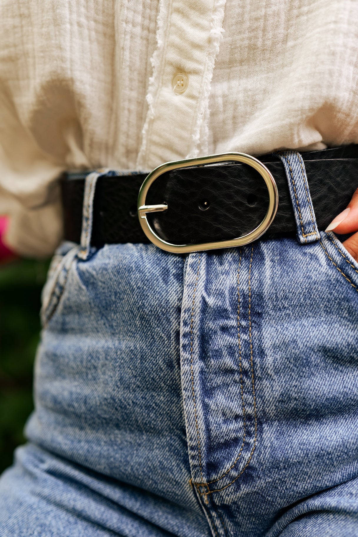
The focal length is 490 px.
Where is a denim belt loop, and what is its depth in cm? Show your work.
Location: (300, 197)
Edge pixels: (290, 151), (310, 241)
Apparent size = √((310 − 290)² + (241 − 151)²) = 92 px
Real size ≈ 5.0 cm
Depth = focal length × real size ÷ apparent size = 490 × 5.0 ÷ 92 = 26.6 cm
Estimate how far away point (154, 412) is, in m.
0.29
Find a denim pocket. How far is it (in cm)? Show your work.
Location: (56, 280)
Edge pixels: (42, 326), (69, 242)
Apparent size = √((69 − 42)² + (326 − 242)²) = 88 px
Real size ≈ 6.1 cm
Depth = focal length × real size ÷ apparent size = 490 × 6.1 ÷ 88 = 34.0 cm
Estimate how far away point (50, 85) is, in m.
0.32
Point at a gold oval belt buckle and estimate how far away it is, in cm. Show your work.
Location: (203, 162)
Edge pixels: (138, 213), (278, 192)
Apparent size = √((278 − 138)² + (213 − 192)²) = 142 px
Real size ≈ 7.7 cm
Depth = focal length × real size ÷ apparent size = 490 × 7.7 ÷ 142 = 26.6 cm
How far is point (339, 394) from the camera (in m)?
0.26
